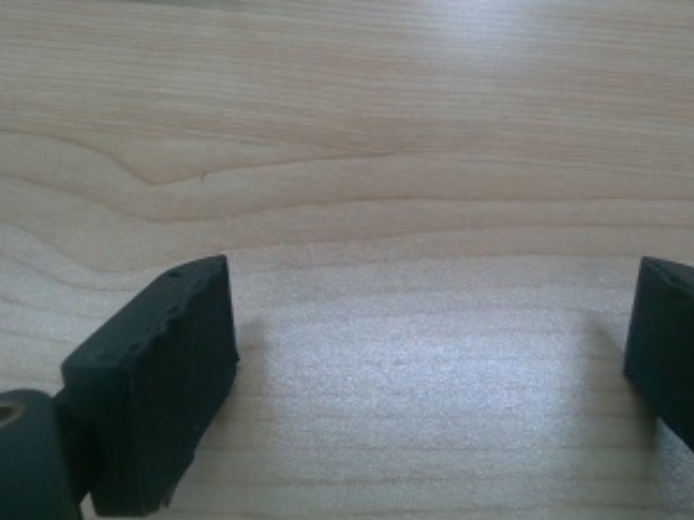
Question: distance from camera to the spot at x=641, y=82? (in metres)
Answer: about 0.138 metres

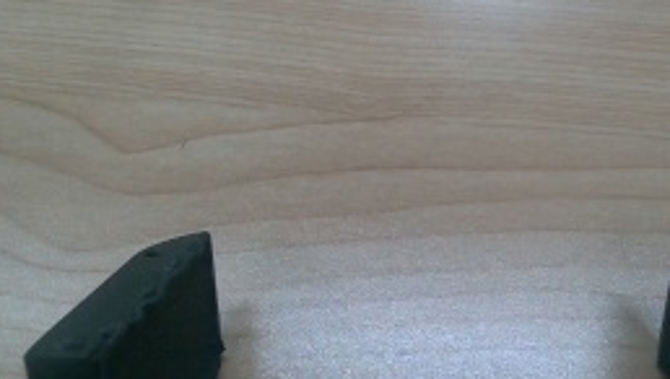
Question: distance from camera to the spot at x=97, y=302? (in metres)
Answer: about 0.071 metres

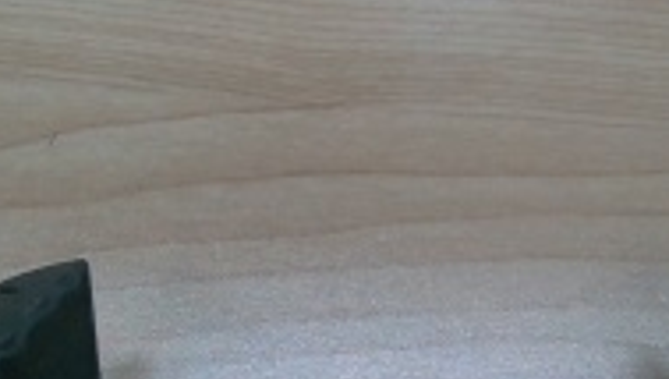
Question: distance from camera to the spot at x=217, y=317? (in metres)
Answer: about 0.111 metres

